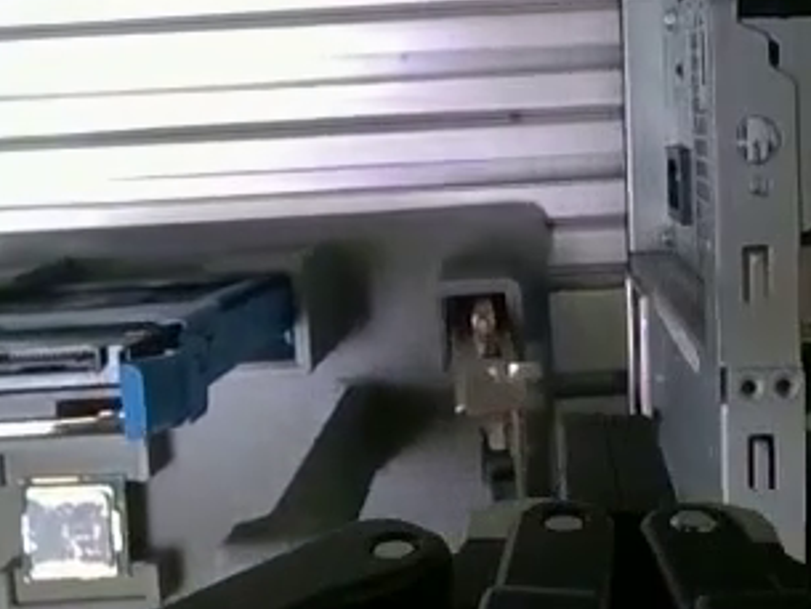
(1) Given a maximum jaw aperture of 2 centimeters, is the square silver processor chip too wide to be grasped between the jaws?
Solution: yes
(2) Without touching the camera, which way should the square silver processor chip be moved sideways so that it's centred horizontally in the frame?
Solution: right
